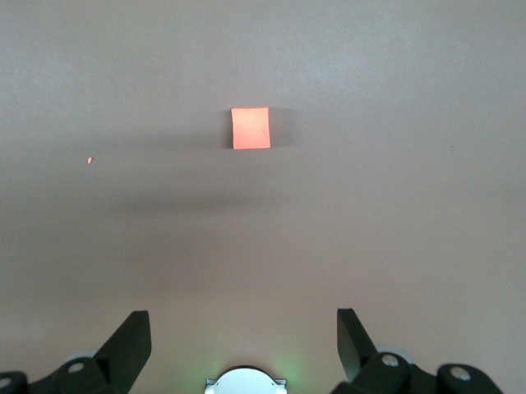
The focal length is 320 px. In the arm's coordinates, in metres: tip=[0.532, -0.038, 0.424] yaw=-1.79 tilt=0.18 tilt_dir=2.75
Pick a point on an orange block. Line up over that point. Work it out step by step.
Orange block: at (251, 121)
Where the gripper would land: (263, 161)
Gap right in the picture: about -0.018 m
Gap up in the picture: about 0.075 m
Picture right, in the arm's axes = (cos(yaw), sin(yaw)) = (cos(-1.79), sin(-1.79)) = (-0.217, -0.976)
Picture up, in the arm's axes = (-sin(yaw), cos(yaw)) = (0.976, -0.217)
Move = gap right * picture right + gap up * picture up = -0.018 * (-0.217, -0.976) + 0.075 * (0.976, -0.217) = (0.077, 0.001) m
Goal = tip + move = (0.532, -0.038) + (0.077, 0.001) = (0.609, -0.037) m
Length of the move = sqrt(0.077^2 + 0.001^2) = 0.077 m
Lined up before moving (within 0.02 m)? 0.077 >= 0.02, so no
